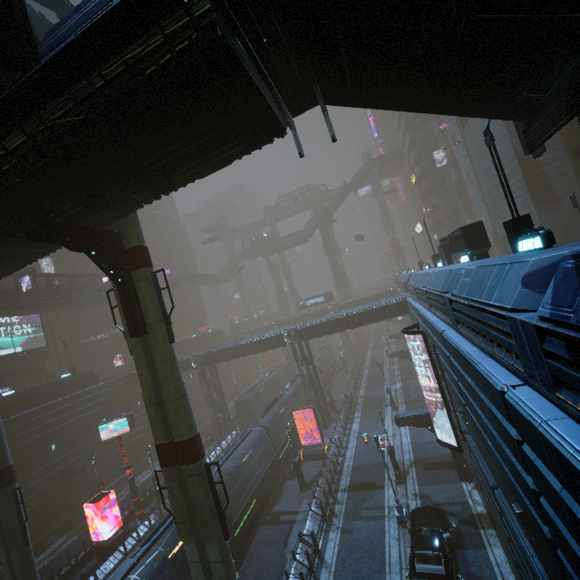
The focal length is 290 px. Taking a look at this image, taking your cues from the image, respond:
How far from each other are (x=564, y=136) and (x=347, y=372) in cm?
4061

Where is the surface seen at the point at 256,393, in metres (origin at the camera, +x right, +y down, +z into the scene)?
(-4.74, 14.46, 40.41)

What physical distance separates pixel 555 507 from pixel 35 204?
14.8 metres

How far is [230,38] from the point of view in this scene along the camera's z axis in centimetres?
631

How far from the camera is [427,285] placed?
15344mm

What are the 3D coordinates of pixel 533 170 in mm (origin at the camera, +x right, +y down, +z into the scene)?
(19285, -9445, 22984)

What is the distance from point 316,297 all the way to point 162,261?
40.2 meters

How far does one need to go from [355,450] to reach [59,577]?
2403cm

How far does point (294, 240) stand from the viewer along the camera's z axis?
69062mm

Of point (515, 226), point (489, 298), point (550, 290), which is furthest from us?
point (515, 226)

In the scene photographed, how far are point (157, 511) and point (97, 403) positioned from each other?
18.0 metres

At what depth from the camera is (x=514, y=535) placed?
9.14 meters

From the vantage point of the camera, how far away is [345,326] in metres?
31.5

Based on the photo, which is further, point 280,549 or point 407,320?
point 407,320

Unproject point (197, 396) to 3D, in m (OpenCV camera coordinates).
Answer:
(-17.22, 19.74, 53.75)

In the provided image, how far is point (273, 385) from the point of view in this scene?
44594mm

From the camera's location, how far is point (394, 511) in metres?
18.6

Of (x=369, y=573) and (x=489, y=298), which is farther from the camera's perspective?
(x=369, y=573)

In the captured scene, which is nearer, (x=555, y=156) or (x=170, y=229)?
(x=555, y=156)

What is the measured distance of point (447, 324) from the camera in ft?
38.9

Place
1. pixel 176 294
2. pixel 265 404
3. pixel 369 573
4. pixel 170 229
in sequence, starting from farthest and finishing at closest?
pixel 170 229 > pixel 176 294 > pixel 265 404 > pixel 369 573

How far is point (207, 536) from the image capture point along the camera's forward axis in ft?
41.8

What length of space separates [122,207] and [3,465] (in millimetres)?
18314
